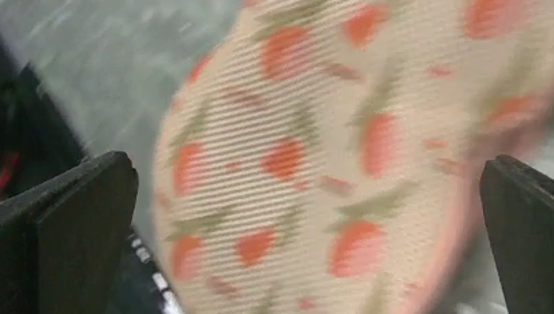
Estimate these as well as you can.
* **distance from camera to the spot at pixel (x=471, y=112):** 9.2 inches
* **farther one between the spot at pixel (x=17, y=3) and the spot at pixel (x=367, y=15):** the spot at pixel (x=17, y=3)
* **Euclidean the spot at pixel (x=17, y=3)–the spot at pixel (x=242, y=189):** 11.7 inches
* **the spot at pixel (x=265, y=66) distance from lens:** 11.0 inches
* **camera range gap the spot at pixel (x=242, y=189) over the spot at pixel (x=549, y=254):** 7.8 inches
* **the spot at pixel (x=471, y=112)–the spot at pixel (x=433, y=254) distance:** 2.4 inches
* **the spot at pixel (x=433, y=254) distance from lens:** 9.5 inches
